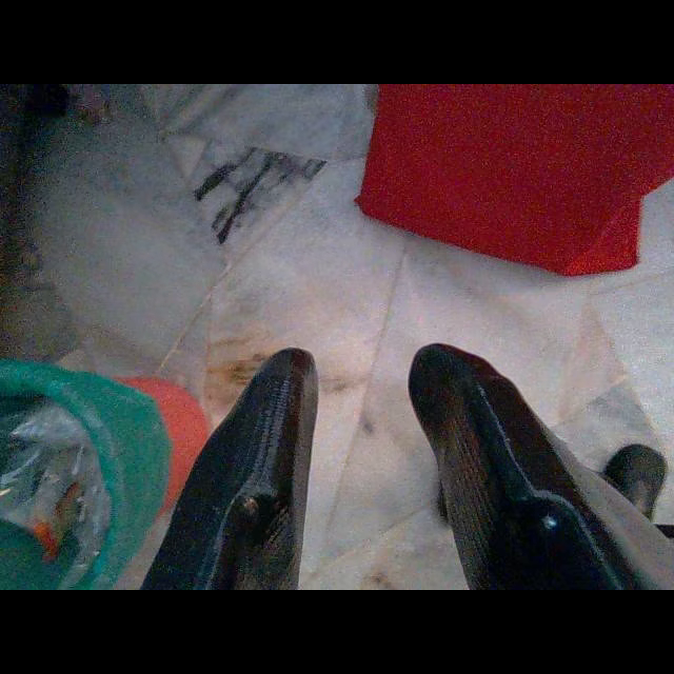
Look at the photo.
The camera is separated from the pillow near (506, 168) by 45.3cm.
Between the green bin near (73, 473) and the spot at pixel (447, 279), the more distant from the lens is the spot at pixel (447, 279).
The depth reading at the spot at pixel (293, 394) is 7.3cm.
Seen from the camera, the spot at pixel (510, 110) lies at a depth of 40.2cm.
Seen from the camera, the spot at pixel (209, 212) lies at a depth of 68.0cm.
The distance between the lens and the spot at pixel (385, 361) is 63.5cm.
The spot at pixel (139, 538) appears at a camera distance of 44.9cm.
